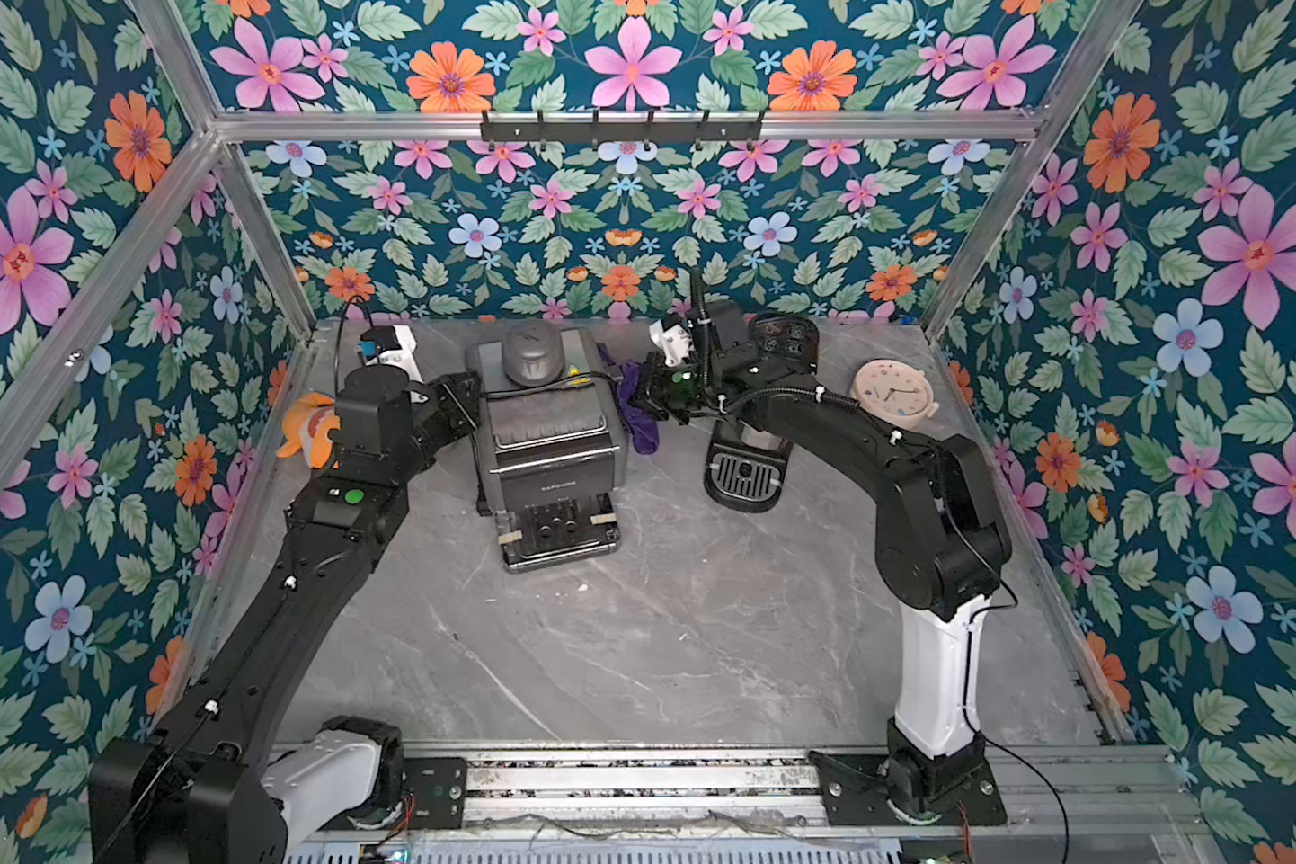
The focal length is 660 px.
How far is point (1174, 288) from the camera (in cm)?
76.9
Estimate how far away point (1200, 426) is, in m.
0.741
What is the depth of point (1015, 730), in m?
0.797
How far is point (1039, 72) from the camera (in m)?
0.901
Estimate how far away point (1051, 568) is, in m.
0.978
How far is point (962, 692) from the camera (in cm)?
60.7
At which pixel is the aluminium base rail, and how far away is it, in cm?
(1150, 825), 72.9 cm
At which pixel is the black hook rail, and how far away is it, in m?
(598, 132), 0.933 m
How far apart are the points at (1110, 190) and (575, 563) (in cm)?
86.2
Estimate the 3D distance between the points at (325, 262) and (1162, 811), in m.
1.373
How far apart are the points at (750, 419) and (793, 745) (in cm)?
41.2
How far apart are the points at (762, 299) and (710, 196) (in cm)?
25.6
